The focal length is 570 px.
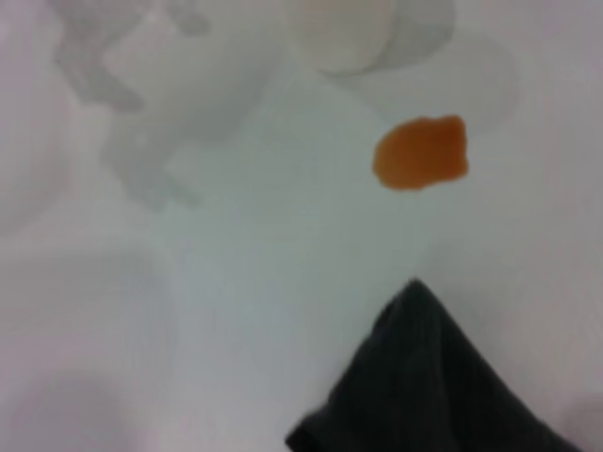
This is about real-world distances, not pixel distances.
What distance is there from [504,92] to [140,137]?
0.640ft

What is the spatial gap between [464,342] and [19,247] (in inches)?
9.03

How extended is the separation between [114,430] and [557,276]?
20.8 cm

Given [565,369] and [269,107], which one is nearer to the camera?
[565,369]

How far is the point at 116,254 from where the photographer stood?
29.2cm

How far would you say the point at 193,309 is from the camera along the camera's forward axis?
0.273 meters

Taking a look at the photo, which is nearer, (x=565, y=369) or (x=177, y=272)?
(x=565, y=369)

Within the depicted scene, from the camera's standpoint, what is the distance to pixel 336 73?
31.4cm

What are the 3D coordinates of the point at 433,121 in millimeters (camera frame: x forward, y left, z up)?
(292, -64, 54)

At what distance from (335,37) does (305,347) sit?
17.5cm

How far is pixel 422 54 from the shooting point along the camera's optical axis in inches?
12.19

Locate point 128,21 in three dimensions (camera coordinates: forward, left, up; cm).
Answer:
(35.4, 11.0, 12.7)

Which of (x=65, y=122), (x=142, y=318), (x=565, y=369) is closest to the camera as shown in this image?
(x=565, y=369)

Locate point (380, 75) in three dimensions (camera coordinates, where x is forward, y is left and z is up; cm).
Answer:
(30.9, -3.9, 8.2)

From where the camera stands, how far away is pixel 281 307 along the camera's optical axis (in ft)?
0.875

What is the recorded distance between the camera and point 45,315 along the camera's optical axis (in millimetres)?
285

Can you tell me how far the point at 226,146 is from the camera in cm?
30.7

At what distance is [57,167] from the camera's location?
31.9 cm

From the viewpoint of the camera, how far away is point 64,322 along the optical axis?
28.2 cm

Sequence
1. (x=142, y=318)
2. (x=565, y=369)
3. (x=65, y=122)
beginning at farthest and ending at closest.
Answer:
(x=65, y=122), (x=142, y=318), (x=565, y=369)

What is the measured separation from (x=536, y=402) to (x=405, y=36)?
19.9 centimetres

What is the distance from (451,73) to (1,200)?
25.3 cm
